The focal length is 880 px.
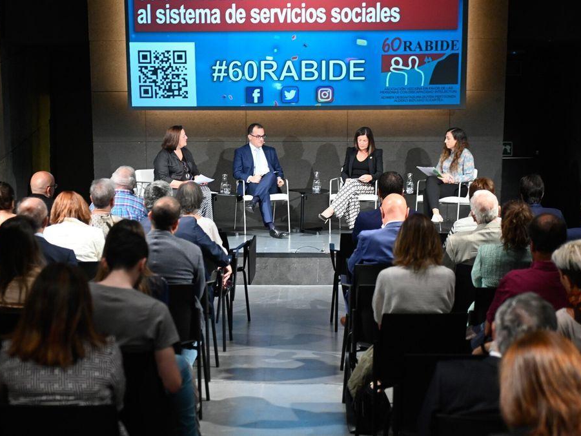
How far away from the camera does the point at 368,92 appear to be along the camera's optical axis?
31.4 ft

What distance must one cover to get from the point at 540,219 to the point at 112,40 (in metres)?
6.71

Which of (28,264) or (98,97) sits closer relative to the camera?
(28,264)

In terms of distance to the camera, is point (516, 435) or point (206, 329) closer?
point (516, 435)

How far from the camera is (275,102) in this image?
9619 mm

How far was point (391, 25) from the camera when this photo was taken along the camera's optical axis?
9.40 meters

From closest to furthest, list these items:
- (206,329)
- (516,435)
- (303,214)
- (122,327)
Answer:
(516,435) → (122,327) → (206,329) → (303,214)

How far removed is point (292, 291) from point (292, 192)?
7.57 feet

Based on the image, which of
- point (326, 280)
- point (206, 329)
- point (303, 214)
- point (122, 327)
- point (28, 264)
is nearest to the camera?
point (122, 327)

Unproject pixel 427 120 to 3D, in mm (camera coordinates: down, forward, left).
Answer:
(-1083, 9860, -1515)

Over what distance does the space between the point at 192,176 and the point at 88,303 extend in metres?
6.25

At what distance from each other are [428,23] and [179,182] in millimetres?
3193

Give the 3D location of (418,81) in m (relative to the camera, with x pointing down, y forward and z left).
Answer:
(-1.46, 9.51, -1.37)

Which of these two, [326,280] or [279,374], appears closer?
[279,374]

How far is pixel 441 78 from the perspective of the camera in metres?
9.51

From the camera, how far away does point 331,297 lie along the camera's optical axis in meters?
7.69

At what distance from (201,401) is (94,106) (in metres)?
6.04

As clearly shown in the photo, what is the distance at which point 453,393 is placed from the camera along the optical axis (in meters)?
2.67

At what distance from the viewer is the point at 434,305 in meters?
4.19

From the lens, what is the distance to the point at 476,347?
14.3 feet

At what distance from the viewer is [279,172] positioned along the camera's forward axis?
362 inches

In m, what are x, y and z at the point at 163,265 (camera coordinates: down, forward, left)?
(0.25, 4.65, 0.67)

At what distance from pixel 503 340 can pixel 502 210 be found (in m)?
2.47
